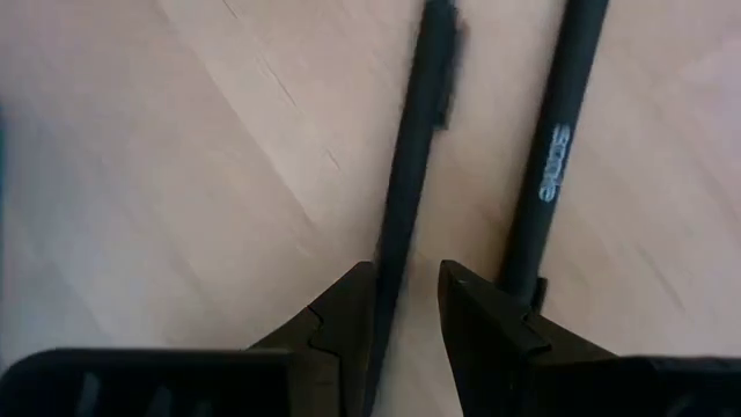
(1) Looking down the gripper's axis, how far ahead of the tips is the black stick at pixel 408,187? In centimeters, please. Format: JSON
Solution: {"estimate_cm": 0.7}
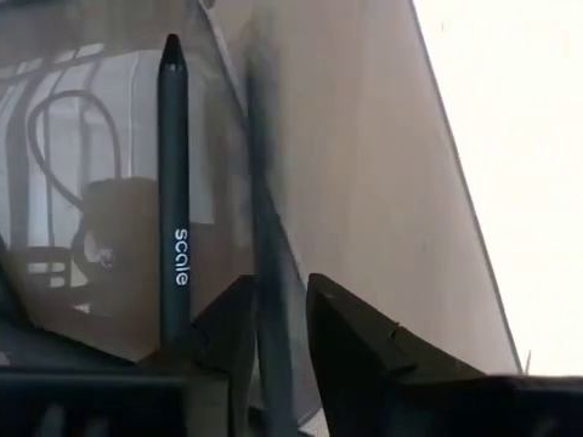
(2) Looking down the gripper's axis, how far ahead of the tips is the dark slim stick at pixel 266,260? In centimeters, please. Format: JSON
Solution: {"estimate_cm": 3.8}
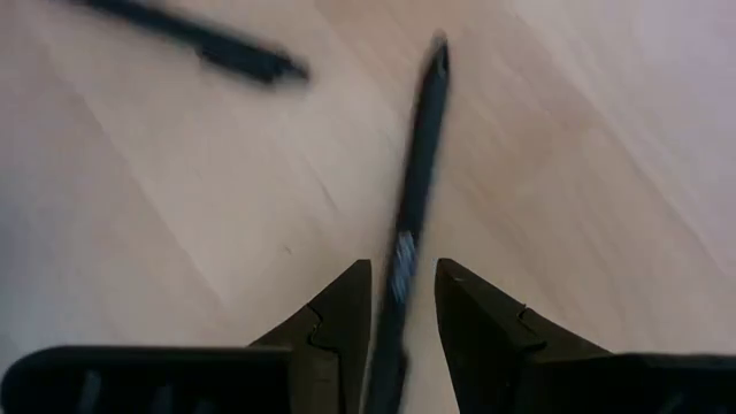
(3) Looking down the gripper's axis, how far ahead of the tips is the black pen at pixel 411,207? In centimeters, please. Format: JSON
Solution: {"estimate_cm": 1.3}
